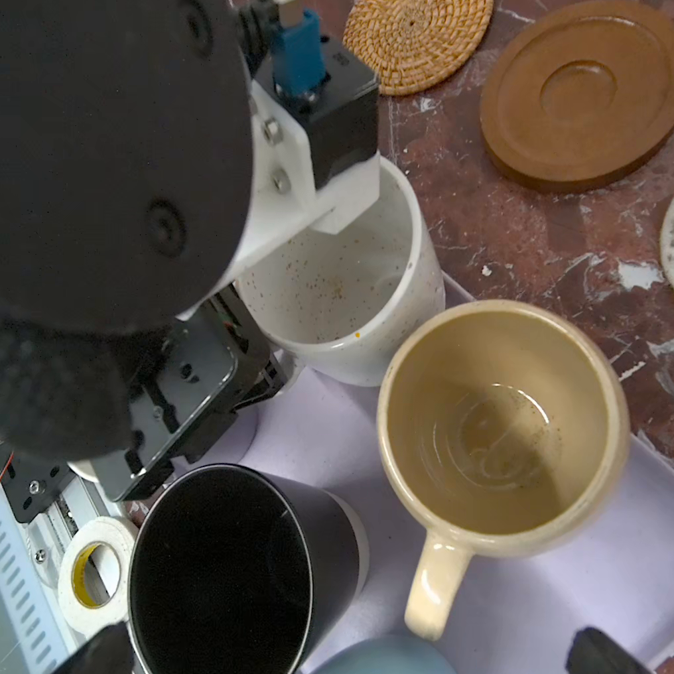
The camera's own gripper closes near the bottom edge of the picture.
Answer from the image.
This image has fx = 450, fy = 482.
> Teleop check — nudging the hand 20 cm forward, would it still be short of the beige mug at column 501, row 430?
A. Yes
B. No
B.
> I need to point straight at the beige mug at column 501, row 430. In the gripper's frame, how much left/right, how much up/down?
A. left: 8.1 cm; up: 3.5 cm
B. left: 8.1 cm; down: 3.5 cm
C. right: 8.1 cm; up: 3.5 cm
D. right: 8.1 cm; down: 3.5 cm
D.
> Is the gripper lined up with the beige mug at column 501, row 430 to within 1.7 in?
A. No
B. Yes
A.
